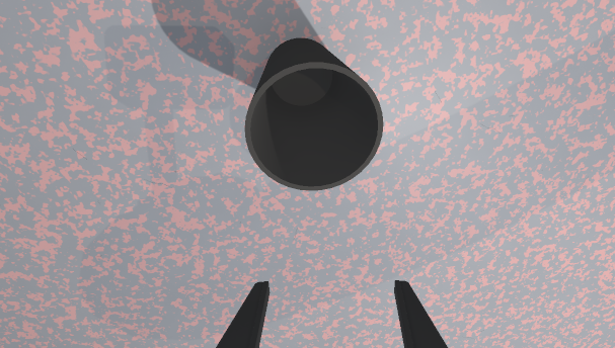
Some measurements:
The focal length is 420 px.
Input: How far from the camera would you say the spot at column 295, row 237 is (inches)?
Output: 15.8 in
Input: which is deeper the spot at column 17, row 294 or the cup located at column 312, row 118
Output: the spot at column 17, row 294
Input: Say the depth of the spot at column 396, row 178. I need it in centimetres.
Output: 37.7 cm
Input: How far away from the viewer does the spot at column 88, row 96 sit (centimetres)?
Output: 31.9 cm
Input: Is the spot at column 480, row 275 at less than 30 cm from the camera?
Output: no
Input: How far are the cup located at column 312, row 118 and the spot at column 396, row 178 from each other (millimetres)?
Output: 111 mm
